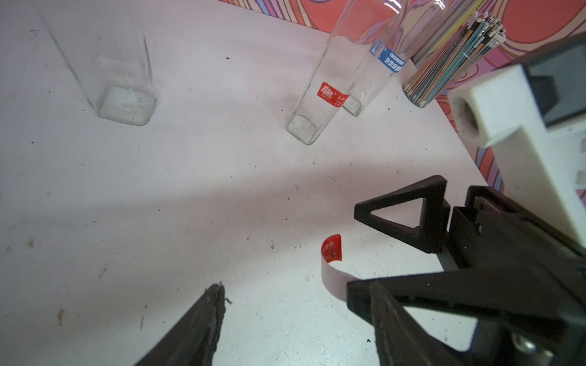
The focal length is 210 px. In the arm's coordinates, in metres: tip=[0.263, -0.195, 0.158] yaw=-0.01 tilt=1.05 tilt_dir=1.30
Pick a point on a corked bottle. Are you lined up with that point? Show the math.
Corked bottle: pixel (310, 104)
Where the gripper would land, going straight down: (237, 302)
Error right in the picture ≈ 0.055 m
Error up in the picture ≈ 0.220 m
Picture right, in the arm's axes = (cos(yaw), sin(yaw)) = (cos(-0.01), sin(-0.01)) = (1.000, -0.010)
Picture up, in the arm's axes = (-sin(yaw), cos(yaw)) = (0.010, 1.000)
Move = error right · picture right + error up · picture up = 0.055 · (1.000, -0.010) + 0.220 · (0.010, 1.000) = (0.057, 0.219) m
New position = tip + move = (0.263, -0.195) + (0.057, 0.219) = (0.320, 0.024) m
Distance to move = √(0.057² + 0.219²) = 0.226 m
Lined up (within 0.02 m)? 0.226 ≥ 0.02, so no
